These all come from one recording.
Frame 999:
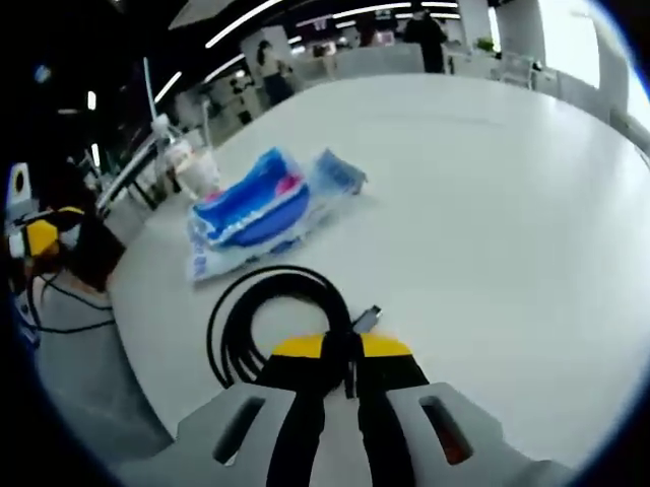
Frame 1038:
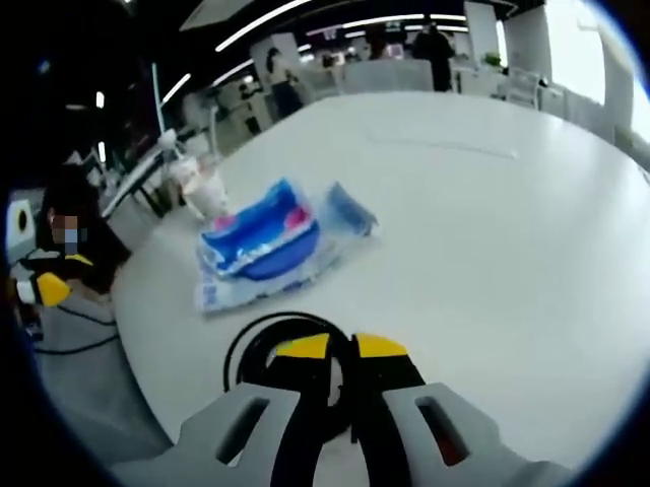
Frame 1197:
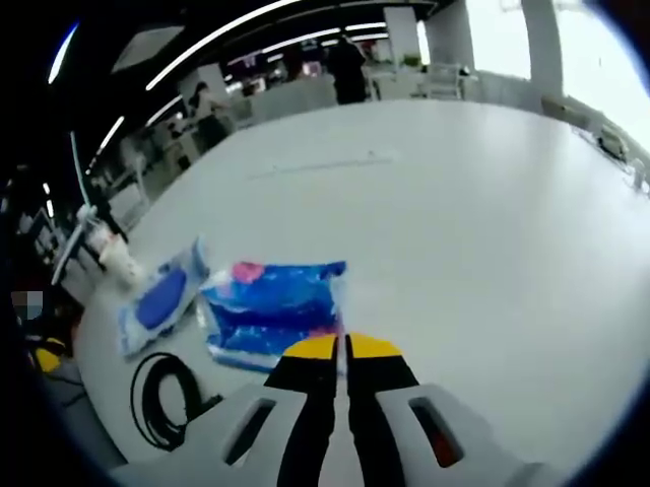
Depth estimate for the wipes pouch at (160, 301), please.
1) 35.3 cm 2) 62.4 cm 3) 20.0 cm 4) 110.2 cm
3)
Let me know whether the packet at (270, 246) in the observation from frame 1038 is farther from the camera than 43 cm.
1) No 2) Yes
1)
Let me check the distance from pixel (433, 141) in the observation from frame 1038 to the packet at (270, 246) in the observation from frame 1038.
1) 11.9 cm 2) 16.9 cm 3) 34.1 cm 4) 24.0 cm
3)
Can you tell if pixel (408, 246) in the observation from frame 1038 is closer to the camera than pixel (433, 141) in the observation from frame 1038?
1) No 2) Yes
2)
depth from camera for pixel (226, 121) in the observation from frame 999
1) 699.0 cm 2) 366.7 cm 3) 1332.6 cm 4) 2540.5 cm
2)
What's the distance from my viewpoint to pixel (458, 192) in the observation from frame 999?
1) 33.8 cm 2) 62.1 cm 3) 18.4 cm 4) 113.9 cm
3)
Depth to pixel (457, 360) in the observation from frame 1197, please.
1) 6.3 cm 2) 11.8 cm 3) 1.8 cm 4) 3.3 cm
2)
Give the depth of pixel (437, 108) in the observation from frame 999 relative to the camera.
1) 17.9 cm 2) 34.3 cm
2)
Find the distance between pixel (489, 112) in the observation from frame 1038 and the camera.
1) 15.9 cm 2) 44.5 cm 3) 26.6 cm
2)
